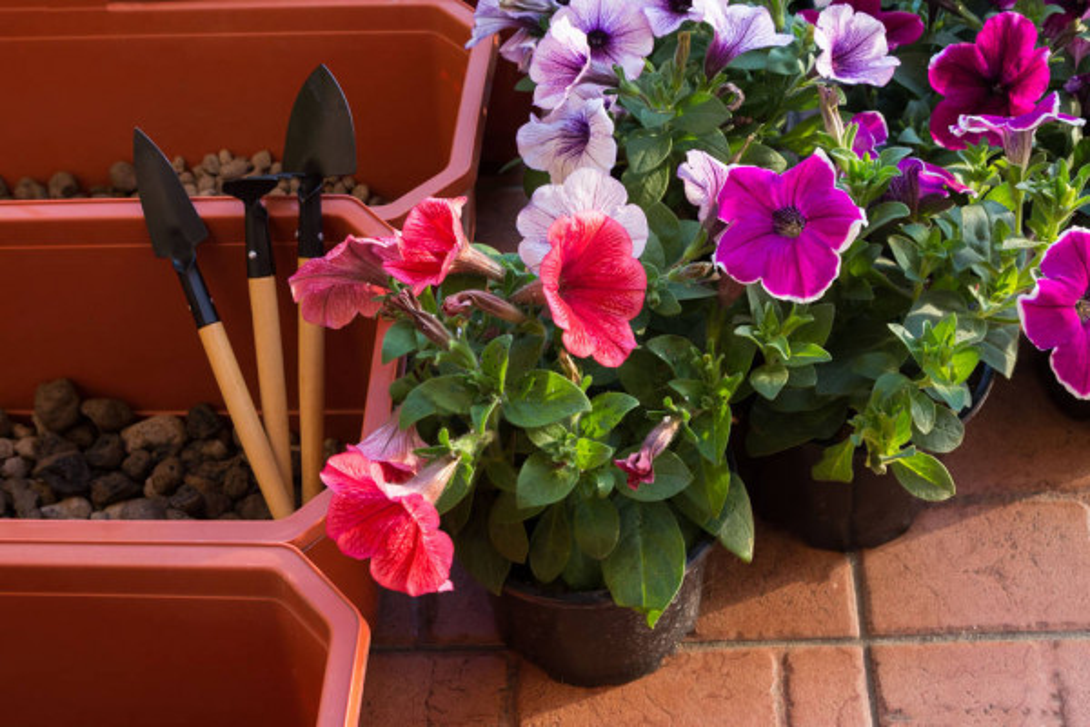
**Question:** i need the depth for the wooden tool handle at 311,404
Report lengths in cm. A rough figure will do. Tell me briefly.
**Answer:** Depth: 91 cm.

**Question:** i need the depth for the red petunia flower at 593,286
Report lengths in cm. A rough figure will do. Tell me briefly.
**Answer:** Somewhere near 74 cm.

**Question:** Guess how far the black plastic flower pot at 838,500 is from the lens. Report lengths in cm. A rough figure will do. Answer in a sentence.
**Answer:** It's 96 cm away.

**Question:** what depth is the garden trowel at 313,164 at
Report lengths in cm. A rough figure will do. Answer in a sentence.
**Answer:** The camera is 92 cm from the garden trowel at 313,164.

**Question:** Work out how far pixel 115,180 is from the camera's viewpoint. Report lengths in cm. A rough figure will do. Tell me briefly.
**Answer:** Roughly 109 cm from the viewpoint.

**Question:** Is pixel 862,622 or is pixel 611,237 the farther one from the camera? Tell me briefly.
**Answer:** pixel 862,622

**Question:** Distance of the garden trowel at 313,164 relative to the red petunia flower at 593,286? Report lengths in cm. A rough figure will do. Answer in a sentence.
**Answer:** The distance is about 24 cm.

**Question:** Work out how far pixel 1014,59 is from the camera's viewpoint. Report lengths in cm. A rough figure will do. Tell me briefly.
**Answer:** 87 cm from the camera.

